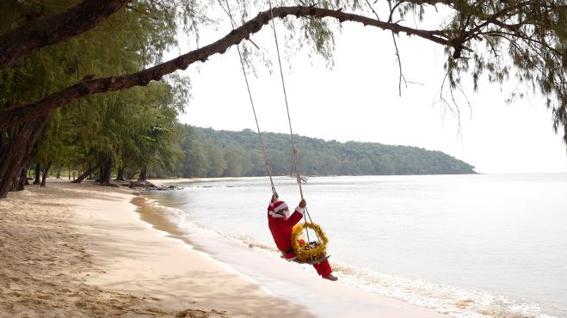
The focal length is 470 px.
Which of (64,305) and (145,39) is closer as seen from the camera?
(64,305)

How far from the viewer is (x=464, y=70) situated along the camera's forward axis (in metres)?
5.94

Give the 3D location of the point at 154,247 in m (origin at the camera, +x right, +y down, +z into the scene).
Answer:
(-2.55, 1.76, 9.35)

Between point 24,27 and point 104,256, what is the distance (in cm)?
398

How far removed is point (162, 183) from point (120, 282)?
59.7 m

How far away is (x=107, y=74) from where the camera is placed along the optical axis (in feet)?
28.6

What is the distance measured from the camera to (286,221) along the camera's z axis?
5135mm

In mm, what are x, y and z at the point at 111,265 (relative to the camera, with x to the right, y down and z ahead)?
(-2489, 1538, 6855)

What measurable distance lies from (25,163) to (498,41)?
1567 centimetres

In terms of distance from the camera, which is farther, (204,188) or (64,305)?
(204,188)

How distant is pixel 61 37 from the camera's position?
468 centimetres

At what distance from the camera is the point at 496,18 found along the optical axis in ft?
16.0

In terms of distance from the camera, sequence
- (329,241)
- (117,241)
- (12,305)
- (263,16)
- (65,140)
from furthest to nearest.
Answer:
1. (65,140)
2. (329,241)
3. (117,241)
4. (263,16)
5. (12,305)

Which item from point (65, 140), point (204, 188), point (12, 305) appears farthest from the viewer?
point (204, 188)

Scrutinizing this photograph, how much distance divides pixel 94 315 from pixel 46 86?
814cm

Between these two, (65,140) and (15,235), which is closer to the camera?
(15,235)

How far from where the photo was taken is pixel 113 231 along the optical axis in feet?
36.0

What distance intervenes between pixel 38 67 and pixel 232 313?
272 inches

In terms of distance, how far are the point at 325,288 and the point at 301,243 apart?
2.16m

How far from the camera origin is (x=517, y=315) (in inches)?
260

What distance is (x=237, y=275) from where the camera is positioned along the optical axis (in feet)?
24.6

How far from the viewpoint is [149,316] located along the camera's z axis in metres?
4.34

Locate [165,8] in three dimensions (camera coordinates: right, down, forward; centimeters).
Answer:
(-179, -229, 716)
